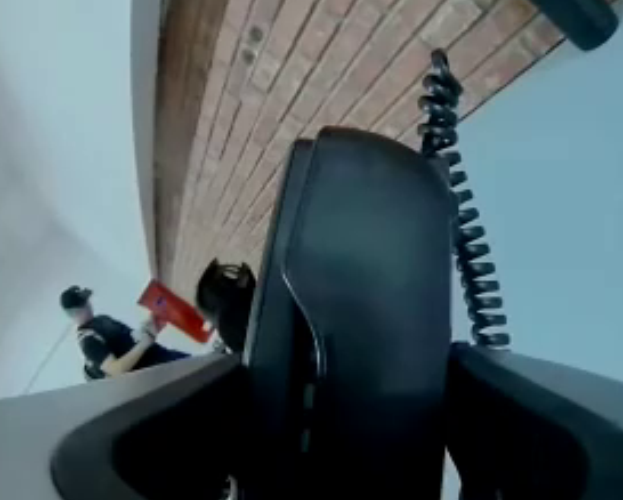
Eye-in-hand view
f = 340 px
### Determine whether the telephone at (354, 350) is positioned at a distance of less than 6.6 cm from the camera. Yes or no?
No

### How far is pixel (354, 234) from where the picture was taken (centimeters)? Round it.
Maybe 11 cm.

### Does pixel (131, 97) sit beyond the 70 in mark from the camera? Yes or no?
No

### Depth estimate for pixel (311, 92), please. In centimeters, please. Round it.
Estimated at 70 cm.

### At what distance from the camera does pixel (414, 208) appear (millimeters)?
106 mm or so.

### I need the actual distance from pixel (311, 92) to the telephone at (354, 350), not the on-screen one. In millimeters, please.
Looks like 699 mm.

